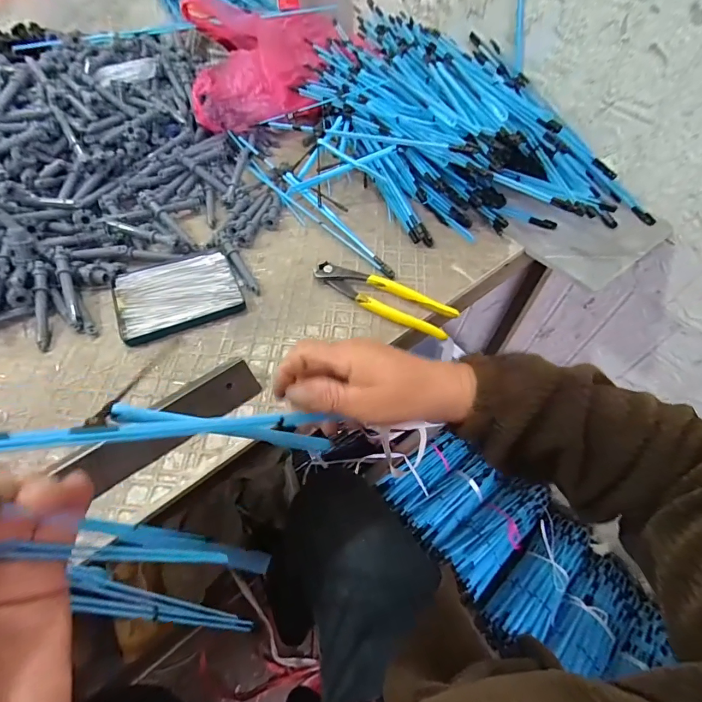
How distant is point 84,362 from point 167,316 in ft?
0.291

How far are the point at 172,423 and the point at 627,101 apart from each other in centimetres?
66.1

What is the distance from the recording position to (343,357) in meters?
0.265

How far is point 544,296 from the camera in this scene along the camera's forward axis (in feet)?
2.562

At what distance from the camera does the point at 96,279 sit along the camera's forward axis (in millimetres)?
443

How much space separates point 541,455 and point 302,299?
0.937ft

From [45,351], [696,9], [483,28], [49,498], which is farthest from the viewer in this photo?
[483,28]

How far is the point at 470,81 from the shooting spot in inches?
21.22

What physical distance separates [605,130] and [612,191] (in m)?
0.093

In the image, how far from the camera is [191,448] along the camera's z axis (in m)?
0.353

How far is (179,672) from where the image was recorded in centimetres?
83.4

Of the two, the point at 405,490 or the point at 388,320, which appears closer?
the point at 388,320

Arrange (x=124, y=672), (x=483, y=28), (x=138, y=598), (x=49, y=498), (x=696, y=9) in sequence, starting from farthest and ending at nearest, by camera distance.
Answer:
(x=124, y=672)
(x=483, y=28)
(x=696, y=9)
(x=138, y=598)
(x=49, y=498)

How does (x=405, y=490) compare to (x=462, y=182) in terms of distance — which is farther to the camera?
(x=405, y=490)

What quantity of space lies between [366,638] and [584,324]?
0.627m

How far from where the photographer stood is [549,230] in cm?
53.3

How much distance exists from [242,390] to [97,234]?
268mm

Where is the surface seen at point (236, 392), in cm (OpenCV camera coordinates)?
(-10.6, 3.9, 37.5)

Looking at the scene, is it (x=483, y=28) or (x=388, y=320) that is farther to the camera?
(x=483, y=28)

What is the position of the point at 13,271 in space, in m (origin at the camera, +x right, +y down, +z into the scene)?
(-0.345, -0.082, 0.415)

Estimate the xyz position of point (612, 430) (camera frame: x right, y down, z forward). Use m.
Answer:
(0.174, 0.053, 0.269)

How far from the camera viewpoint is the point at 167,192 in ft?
1.747

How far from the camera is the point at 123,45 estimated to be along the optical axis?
0.624 m
